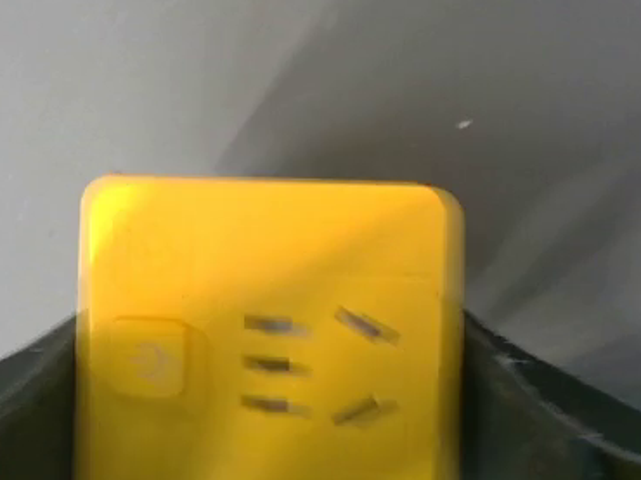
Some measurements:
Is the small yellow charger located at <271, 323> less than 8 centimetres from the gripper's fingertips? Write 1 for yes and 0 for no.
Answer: 1
